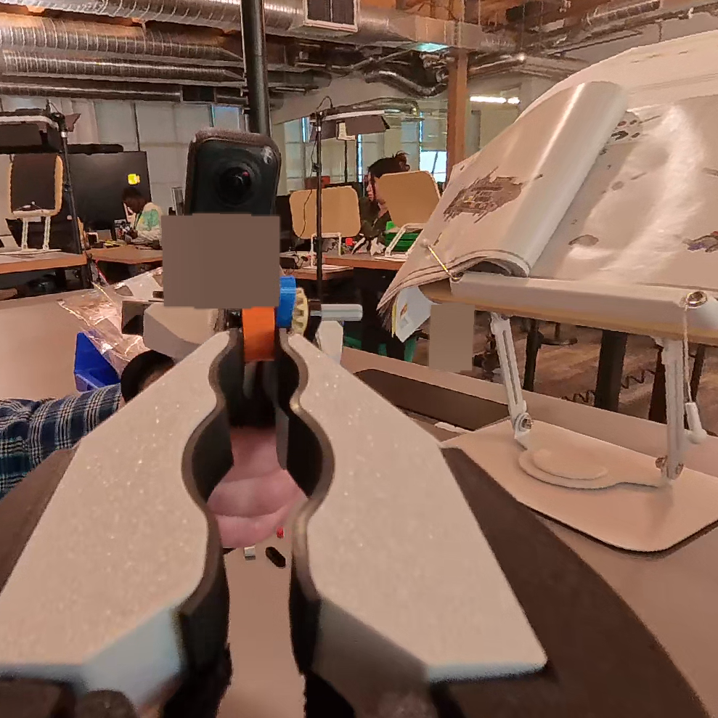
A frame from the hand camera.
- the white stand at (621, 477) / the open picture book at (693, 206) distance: 8.8 inches
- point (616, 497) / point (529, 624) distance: 19.6 inches
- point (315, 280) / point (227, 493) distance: 95.6 inches
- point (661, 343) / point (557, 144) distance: 7.9 inches
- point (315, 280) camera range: 103.6 inches
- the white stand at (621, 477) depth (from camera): 21.6 inches
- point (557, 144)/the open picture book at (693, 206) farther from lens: point (557, 144)
